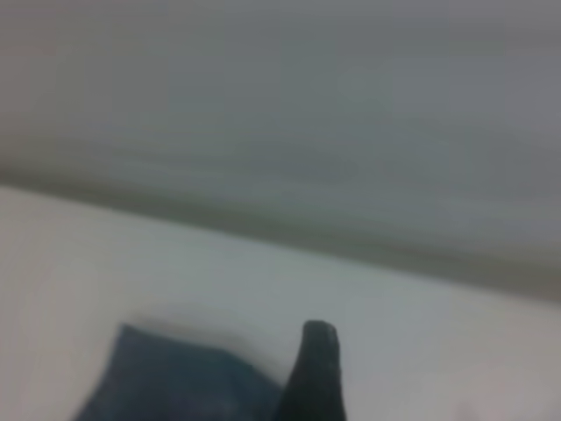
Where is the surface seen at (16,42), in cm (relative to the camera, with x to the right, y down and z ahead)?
(-27.8, -18.6, 57.7)

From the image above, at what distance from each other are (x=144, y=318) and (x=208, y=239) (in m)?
0.12

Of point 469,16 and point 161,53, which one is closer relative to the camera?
point 469,16

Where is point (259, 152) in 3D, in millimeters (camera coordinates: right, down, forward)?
(-17, -70, 582)

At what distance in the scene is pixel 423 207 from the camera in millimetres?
561

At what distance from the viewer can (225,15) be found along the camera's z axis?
44.6 centimetres

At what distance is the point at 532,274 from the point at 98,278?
497mm

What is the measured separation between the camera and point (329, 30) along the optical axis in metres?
0.42

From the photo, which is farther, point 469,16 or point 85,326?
point 85,326

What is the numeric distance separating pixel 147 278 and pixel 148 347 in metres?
0.09

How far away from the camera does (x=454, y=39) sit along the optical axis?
1.274ft

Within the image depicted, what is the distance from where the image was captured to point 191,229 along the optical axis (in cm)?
66.1

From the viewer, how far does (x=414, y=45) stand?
15.88 inches

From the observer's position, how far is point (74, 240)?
2.300 feet

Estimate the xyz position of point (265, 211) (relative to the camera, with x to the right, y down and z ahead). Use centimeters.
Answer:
(-1.3, -0.5, 65.0)

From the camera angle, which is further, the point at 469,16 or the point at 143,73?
the point at 143,73

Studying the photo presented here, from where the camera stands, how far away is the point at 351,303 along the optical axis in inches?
22.53

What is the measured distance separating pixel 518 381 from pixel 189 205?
0.42 meters

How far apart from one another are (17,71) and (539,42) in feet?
1.78

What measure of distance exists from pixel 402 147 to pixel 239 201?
0.23 meters

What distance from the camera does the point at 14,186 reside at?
78.0 centimetres
